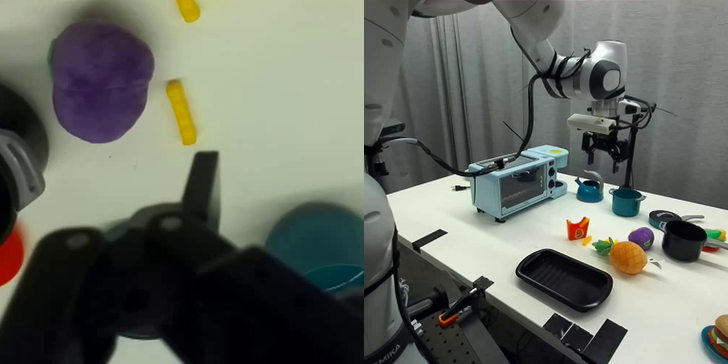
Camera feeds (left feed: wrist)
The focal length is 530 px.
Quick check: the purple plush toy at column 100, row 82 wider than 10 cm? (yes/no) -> no
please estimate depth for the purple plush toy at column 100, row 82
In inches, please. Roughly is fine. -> 14 in
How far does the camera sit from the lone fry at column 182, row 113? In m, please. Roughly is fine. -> 0.42 m
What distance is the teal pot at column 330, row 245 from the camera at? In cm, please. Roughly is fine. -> 43 cm
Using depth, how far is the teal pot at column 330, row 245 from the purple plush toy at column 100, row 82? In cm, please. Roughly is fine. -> 22 cm
